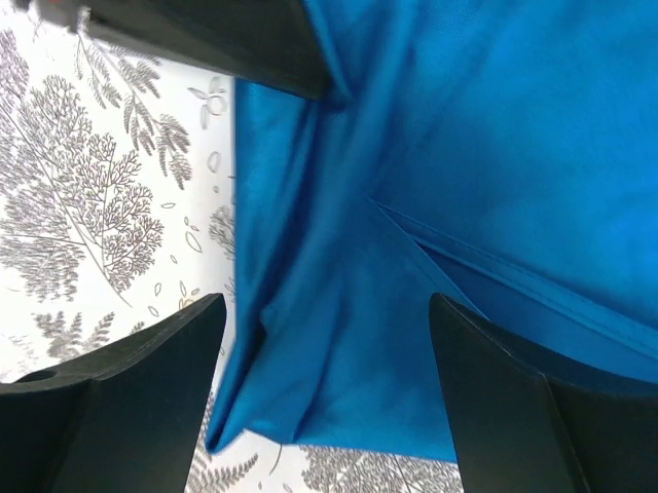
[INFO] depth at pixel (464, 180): 15.5 centimetres.
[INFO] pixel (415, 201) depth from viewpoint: 16.1 centimetres.
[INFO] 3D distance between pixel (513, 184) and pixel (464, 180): 1.8 centimetres.
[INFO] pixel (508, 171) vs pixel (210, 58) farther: Pixel (508, 171).
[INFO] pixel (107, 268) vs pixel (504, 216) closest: Pixel (504, 216).
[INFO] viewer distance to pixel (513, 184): 15.1 centimetres.
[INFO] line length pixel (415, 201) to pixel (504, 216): 3.4 centimetres.
